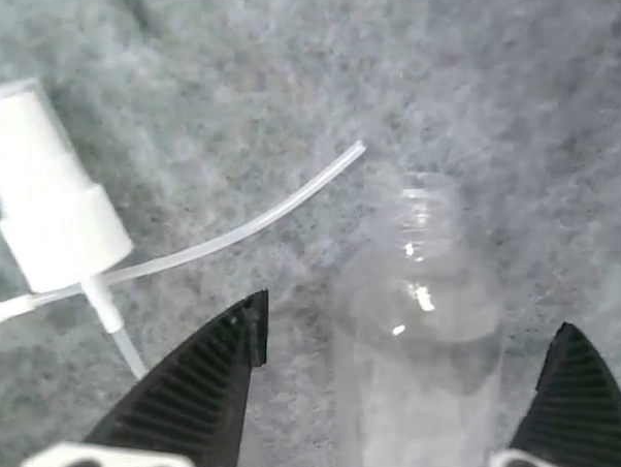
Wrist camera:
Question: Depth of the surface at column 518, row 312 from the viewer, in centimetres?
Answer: 14.7 centimetres

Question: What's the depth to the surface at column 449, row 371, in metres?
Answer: 0.147 metres

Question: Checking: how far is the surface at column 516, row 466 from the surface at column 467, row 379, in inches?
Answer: 3.1 inches

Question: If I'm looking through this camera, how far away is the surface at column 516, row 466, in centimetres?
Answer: 7.3 centimetres

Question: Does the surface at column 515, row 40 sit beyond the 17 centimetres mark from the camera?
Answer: no

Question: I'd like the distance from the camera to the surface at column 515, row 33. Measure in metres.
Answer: 0.118 metres

